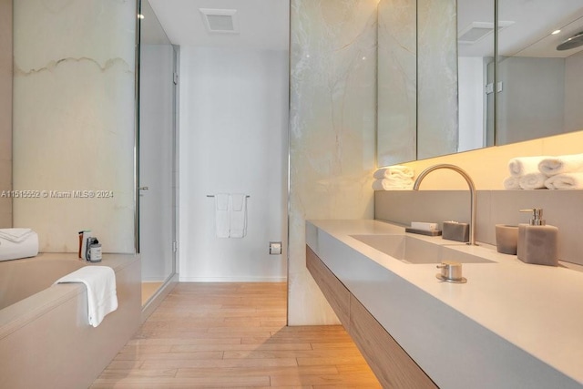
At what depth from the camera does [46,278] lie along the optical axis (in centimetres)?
203

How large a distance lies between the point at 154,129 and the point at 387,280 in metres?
2.60

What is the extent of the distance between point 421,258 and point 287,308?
124 cm

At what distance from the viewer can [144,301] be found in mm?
2434

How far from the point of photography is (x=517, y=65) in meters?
1.11

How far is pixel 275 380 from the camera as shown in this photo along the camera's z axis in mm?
1627

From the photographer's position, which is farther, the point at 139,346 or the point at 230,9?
the point at 230,9

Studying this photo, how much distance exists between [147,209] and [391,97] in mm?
2117

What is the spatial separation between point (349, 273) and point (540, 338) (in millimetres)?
693

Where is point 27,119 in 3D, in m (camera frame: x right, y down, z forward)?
(-1.79, -0.51, 2.25)

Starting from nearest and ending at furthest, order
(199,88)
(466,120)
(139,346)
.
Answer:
(466,120), (139,346), (199,88)

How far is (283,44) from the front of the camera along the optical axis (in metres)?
3.19

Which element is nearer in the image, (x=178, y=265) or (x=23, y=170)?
(x=23, y=170)

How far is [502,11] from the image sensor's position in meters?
1.16

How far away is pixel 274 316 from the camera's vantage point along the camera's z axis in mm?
2445

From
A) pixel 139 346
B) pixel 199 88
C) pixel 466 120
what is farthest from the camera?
pixel 199 88

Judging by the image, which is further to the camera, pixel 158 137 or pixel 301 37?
pixel 158 137

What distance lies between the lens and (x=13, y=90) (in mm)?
2250

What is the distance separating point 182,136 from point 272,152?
2.96 feet

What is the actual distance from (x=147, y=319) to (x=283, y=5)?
2555 mm

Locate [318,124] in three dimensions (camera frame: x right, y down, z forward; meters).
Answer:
(0.19, -0.49, 2.33)

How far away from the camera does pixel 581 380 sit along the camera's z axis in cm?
31

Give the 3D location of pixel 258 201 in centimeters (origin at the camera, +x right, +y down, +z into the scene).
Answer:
(-33, 7, 333)
